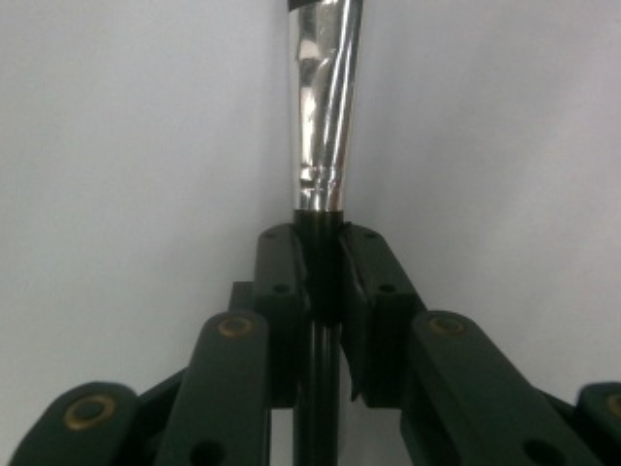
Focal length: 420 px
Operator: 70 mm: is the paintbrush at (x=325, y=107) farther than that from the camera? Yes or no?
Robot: yes
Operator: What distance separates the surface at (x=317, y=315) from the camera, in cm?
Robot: Around 9.3 cm.
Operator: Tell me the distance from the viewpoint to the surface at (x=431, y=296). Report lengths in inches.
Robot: The camera is 4.6 in from the surface at (x=431, y=296).
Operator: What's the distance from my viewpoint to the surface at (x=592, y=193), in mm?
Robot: 118 mm, roughly.
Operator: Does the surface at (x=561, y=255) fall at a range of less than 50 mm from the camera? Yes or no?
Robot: no
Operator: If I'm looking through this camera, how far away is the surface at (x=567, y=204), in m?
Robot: 0.118 m from the camera.
